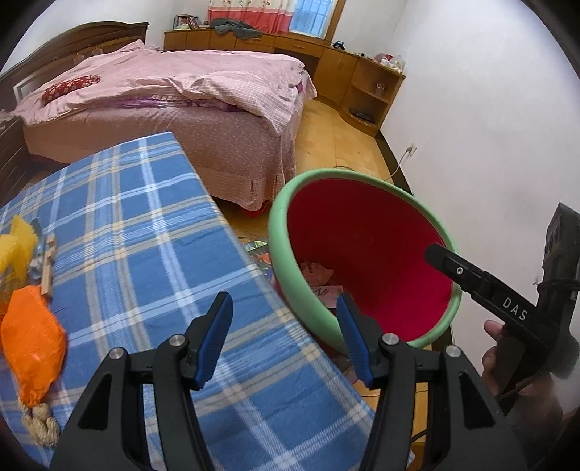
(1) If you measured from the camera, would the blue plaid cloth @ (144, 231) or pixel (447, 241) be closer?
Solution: the blue plaid cloth @ (144, 231)
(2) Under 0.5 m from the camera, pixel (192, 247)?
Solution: Yes
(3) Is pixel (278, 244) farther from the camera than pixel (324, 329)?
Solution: Yes
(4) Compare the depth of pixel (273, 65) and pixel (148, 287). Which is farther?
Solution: Pixel (273, 65) is farther.
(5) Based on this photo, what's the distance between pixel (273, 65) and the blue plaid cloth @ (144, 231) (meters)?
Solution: roughly 1.41 m
